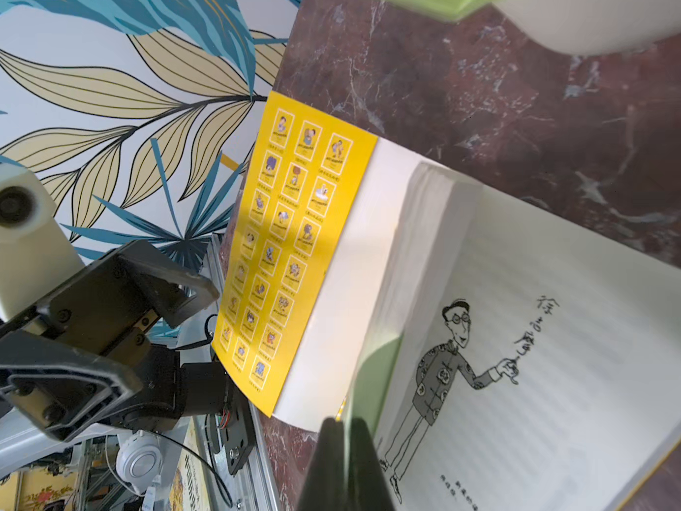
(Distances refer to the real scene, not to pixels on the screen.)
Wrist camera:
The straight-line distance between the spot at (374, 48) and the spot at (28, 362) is 33 centimetres.
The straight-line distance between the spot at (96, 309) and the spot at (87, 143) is 41 centimetres.
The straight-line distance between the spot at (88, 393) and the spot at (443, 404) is 21 centimetres.
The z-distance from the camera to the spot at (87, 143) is 51 centimetres.
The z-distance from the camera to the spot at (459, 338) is 20 centimetres.
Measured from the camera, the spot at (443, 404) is 20 centimetres away.
